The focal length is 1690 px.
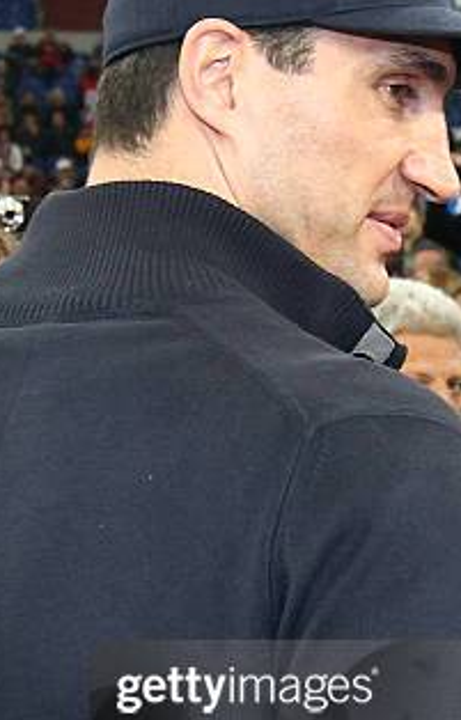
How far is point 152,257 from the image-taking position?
969mm

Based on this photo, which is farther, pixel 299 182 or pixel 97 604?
pixel 299 182

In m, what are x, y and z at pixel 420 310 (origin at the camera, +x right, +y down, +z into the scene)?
(0.30, -0.08, 2.69)

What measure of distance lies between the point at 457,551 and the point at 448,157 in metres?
0.35

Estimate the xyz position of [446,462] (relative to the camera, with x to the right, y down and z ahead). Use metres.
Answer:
(0.11, 0.05, 0.84)

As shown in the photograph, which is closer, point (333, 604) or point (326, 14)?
point (333, 604)

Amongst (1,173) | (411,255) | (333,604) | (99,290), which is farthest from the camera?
(1,173)

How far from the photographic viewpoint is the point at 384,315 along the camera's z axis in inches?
106

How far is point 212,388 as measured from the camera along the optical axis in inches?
34.5

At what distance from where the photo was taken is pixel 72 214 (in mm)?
1025

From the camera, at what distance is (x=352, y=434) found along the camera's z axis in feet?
2.73

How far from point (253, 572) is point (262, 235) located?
246mm

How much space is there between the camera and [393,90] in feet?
3.49

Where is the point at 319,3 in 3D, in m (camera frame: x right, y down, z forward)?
(0.05, -0.21, 1.01)

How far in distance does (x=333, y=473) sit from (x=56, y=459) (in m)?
0.16

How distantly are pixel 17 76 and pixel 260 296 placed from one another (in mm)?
17115

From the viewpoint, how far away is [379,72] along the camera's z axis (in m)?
1.05

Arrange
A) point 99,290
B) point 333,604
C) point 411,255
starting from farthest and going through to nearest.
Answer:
point 411,255
point 99,290
point 333,604

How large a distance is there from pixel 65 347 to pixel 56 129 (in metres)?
15.0

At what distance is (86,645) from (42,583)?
0.04m

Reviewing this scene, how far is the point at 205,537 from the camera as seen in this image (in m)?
0.84

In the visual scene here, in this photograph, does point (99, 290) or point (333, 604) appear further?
point (99, 290)

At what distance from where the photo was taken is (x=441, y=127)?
1.08 metres
